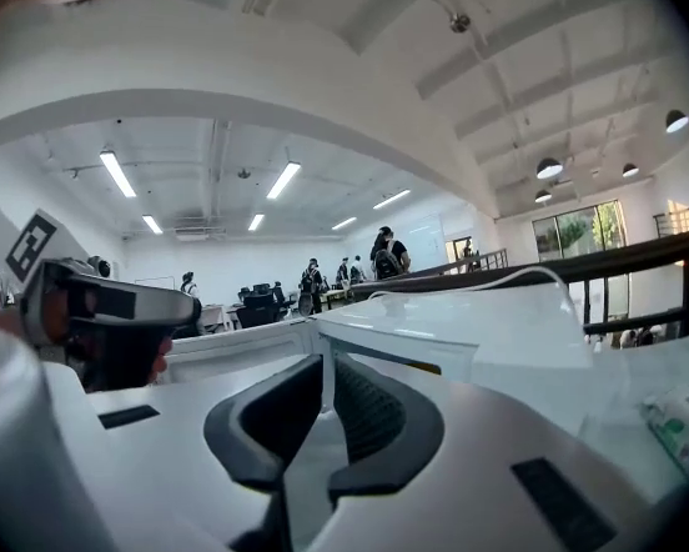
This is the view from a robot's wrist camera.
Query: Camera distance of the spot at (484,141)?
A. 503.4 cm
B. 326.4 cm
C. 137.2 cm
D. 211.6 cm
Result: B
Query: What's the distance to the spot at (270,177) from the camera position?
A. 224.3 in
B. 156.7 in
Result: B
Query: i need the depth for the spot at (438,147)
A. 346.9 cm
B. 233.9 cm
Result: B
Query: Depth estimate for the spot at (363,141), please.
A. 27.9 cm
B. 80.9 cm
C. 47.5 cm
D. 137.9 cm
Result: D
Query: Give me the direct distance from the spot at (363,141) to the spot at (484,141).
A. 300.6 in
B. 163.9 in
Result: B
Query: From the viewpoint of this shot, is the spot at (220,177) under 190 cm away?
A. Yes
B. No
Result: B
